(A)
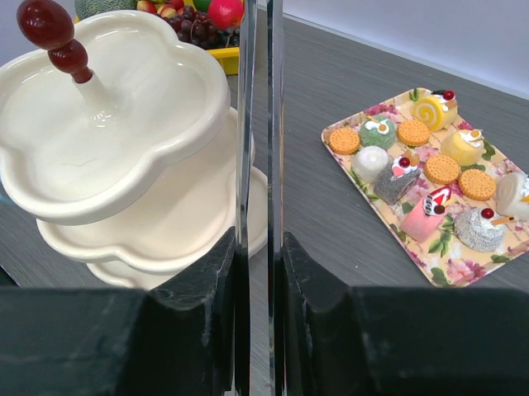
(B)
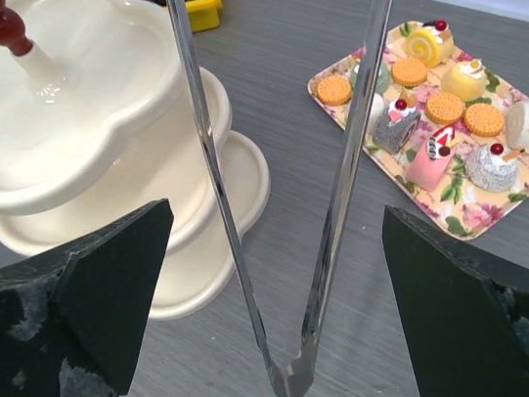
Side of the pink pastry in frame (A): right.
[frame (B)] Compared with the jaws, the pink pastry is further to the right in the image.
